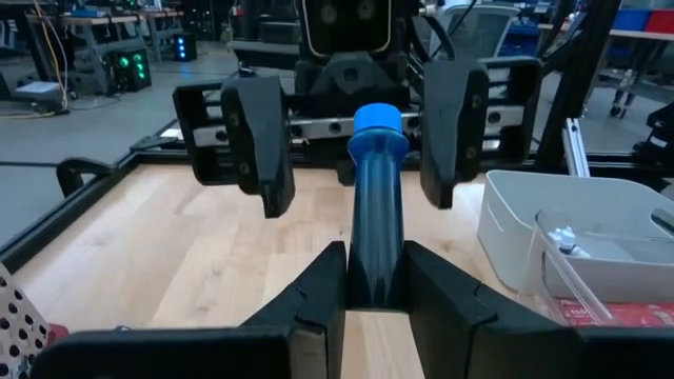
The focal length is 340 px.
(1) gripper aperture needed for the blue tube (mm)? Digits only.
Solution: 14
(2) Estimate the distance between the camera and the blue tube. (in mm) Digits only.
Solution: 101
